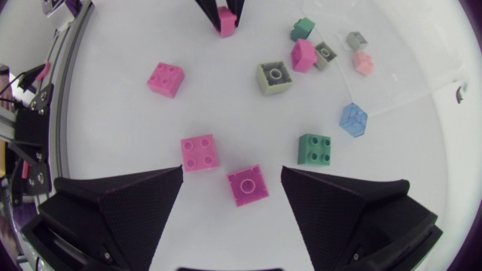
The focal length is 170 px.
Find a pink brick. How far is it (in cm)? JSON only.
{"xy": [246, 181], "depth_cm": 14.9}
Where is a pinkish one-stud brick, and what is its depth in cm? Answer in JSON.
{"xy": [166, 78], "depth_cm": 16.9}
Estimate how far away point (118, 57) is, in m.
0.198
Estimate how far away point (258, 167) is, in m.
0.152
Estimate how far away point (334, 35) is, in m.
0.239
